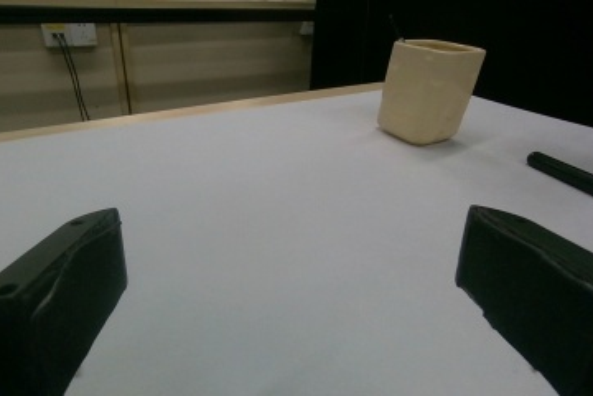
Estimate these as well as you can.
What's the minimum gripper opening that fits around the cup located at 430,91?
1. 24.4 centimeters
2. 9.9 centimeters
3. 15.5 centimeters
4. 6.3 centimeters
2.
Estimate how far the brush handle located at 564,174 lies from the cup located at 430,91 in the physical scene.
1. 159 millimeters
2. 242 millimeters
1.
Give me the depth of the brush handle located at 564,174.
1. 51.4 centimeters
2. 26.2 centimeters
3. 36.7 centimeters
3.
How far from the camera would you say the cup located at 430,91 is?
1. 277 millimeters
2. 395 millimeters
2.
